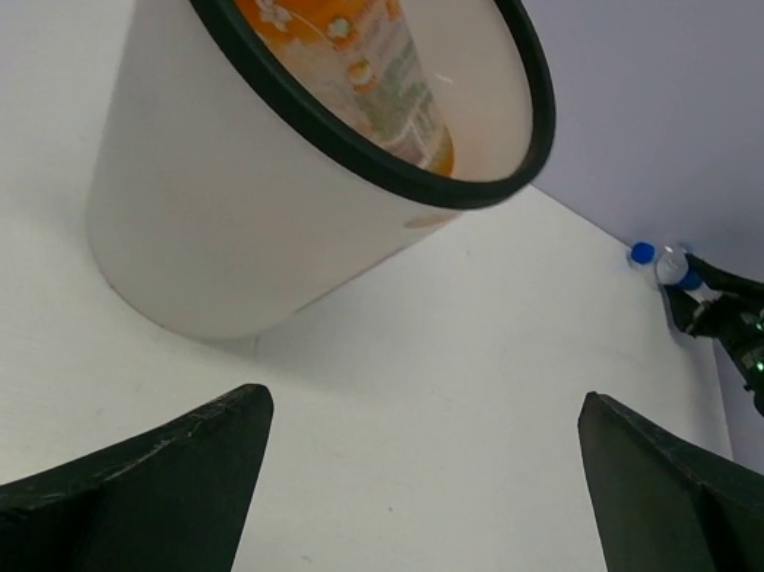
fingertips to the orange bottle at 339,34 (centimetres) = 14.4
